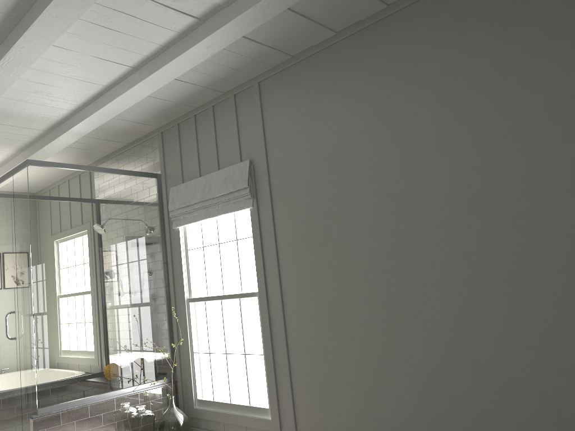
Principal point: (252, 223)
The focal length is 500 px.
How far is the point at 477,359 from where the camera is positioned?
2.57 meters

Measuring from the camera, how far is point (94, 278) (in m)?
4.05

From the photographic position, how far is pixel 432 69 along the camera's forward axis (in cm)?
278

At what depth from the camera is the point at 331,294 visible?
3230 mm

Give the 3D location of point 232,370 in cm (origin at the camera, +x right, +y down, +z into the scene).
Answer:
(-16, 116, 390)

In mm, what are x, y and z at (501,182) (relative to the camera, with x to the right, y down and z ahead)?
(1253, -205, 2503)

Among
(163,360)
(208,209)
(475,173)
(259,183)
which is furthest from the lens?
(163,360)

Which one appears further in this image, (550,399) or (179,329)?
(179,329)

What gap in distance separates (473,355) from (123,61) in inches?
109

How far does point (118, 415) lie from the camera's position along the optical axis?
3.96m

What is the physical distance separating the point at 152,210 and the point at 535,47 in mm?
3235

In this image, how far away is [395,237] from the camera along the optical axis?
2914mm

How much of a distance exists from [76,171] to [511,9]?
326cm

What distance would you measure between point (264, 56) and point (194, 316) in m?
2.20

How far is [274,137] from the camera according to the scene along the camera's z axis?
11.9 feet

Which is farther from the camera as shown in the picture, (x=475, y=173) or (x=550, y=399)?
(x=475, y=173)

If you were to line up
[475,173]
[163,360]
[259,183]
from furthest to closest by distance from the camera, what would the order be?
[163,360] → [259,183] → [475,173]

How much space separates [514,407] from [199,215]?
104 inches

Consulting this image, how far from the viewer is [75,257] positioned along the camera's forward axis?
3.98 meters

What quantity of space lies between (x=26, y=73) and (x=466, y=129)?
279 cm

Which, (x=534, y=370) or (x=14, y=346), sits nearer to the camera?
(x=534, y=370)

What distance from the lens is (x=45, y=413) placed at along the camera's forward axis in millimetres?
3576

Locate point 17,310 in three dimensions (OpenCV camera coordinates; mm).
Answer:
(-1849, 683, 3901)
